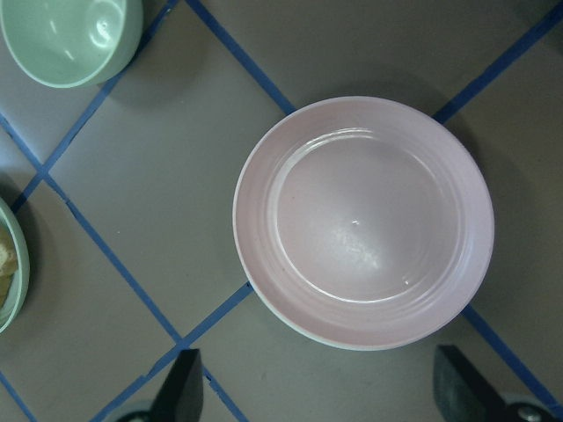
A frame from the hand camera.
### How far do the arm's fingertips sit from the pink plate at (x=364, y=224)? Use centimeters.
19.7 centimeters.

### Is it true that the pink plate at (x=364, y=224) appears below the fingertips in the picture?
No.

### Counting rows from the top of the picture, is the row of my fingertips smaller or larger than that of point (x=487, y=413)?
Smaller.

